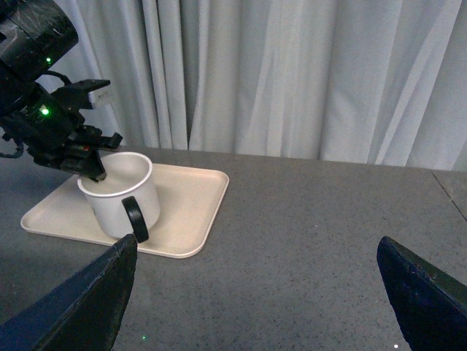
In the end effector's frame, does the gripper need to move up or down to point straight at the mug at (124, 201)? down
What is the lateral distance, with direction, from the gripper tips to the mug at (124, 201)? left: 14.8 centimeters
